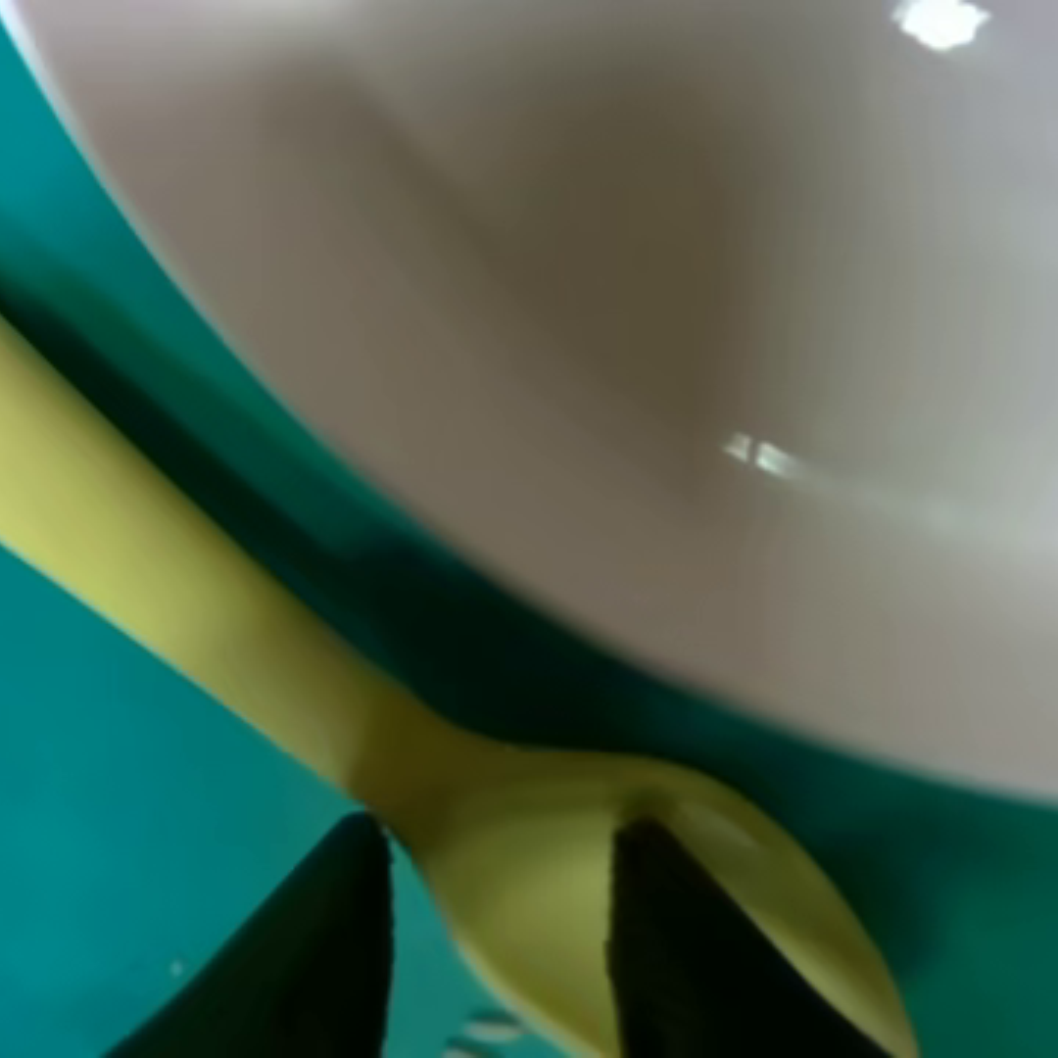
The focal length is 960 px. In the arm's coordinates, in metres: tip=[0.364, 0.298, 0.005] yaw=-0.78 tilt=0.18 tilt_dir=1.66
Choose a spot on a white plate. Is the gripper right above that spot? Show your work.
White plate: pixel (742, 357)
Spot straight below the gripper: (496, 868)
Offset right in the picture ≈ 0.020 m
Offset up in the picture ≈ 0.051 m
Picture right, in the arm's axes = (cos(yaw), sin(yaw)) = (cos(-0.78), sin(-0.78)) = (0.711, -0.703)
Picture up, in the arm's axes = (-sin(yaw), cos(yaw)) = (0.703, 0.711)
Move = offset right * picture right + offset up * picture up = 0.020 * (0.711, -0.703) + 0.051 * (0.703, 0.711) = (0.050, 0.022) m
New position = tip + move = (0.364, 0.298) + (0.050, 0.022) = (0.414, 0.320) m
Distance to move = sqrt(0.050^2 + 0.022^2) = 0.055 m
Lined up (within 0.02 m)? 0.055 >= 0.02, so no
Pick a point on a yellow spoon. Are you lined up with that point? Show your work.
Yellow spoon: pixel (154, 562)
Spot straight below the gripper: (496, 868)
Offset right in the picture ≈ -0.035 m
Offset up in the picture ≈ 0.030 m
Picture right, in the arm's axes = (cos(yaw), sin(yaw)) = (cos(-0.78), sin(-0.78)) = (0.711, -0.703)
Picture up, in the arm's axes = (-sin(yaw), cos(yaw)) = (0.703, 0.711)
Move = offset right * picture right + offset up * picture up = -0.035 * (0.711, -0.703) + 0.030 * (0.703, 0.711) = (-0.004, 0.046) m
New position = tip + move = (0.364, 0.298) + (-0.004, 0.046) = (0.360, 0.344) m
Distance to move = sqrt((-0.004)^2 + 0.046^2) = 0.046 m
Lined up (within 0.02 m)? 0.046 >= 0.02, so no
